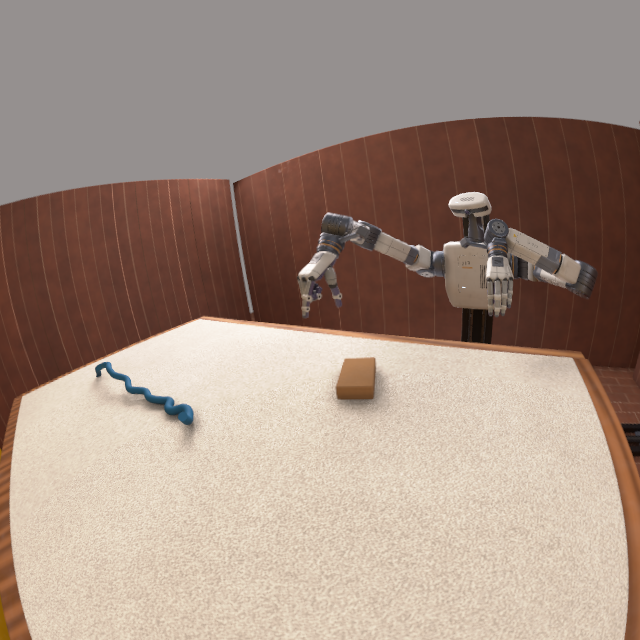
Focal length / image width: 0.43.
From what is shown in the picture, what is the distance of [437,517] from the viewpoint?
0.860 ft

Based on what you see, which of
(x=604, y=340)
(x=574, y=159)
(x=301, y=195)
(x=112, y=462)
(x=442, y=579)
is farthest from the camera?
(x=301, y=195)

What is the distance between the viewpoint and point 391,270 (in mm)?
2285

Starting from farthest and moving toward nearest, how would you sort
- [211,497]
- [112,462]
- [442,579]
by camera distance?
1. [112,462]
2. [211,497]
3. [442,579]

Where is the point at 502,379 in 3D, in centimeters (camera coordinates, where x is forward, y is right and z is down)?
(51.9, 41.8, 13.6)

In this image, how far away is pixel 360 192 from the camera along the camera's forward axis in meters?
2.197

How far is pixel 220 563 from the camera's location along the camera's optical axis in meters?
0.225

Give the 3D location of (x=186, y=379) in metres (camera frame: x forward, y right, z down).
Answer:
(0.739, -0.400, 0.178)

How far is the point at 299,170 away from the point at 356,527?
280.5 centimetres

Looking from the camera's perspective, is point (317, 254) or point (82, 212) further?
point (82, 212)

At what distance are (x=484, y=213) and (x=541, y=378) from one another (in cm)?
68.6

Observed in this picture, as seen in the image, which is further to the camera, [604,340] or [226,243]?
[226,243]

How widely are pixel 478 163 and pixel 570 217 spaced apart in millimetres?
815

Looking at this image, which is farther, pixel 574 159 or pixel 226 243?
pixel 226 243

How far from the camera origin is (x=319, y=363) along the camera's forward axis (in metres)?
0.752

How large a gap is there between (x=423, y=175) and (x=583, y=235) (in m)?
1.359

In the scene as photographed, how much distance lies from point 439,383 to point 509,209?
1.789 meters

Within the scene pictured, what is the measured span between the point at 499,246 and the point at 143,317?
2622mm

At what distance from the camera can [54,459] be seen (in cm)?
35.8

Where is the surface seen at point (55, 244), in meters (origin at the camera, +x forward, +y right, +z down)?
(1.388, -2.108, -0.602)

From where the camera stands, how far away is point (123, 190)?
181.8 cm

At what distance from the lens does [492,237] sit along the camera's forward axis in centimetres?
65.4

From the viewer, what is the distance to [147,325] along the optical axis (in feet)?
7.198
